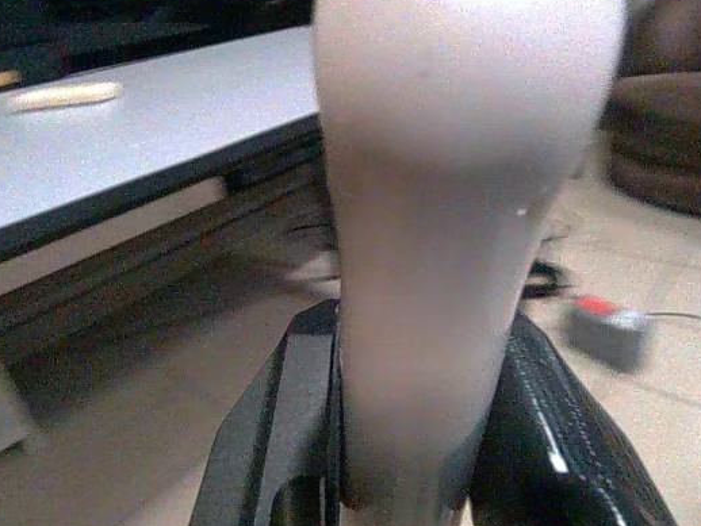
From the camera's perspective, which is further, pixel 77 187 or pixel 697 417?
pixel 697 417

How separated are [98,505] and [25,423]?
228mm

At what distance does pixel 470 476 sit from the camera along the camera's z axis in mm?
74

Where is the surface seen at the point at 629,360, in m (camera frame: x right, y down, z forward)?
(0.520, 0.181, 1.025)

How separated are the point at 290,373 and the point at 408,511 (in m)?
0.025

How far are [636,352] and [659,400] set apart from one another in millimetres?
95

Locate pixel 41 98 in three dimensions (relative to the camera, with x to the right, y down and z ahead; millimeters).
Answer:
(-392, -210, 706)

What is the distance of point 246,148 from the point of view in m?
0.460

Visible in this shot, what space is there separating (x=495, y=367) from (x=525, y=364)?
0.035 ft

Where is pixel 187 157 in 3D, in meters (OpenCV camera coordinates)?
(-0.125, -0.081, 0.428)

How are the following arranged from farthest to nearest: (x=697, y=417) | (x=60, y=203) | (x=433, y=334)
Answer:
1. (x=697, y=417)
2. (x=60, y=203)
3. (x=433, y=334)

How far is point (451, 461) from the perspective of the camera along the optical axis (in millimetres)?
69

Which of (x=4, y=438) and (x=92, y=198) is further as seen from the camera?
(x=4, y=438)

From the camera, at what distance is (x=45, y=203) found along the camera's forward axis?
374 mm

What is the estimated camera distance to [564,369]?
0.243 feet

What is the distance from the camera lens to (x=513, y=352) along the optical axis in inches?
2.99

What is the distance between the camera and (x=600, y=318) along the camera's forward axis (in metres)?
1.040

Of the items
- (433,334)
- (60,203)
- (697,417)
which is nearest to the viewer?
(433,334)

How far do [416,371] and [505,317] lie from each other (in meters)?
0.011

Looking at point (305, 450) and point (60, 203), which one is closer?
point (305, 450)

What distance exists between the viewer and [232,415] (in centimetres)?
7.0

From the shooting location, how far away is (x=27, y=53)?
91.9 cm
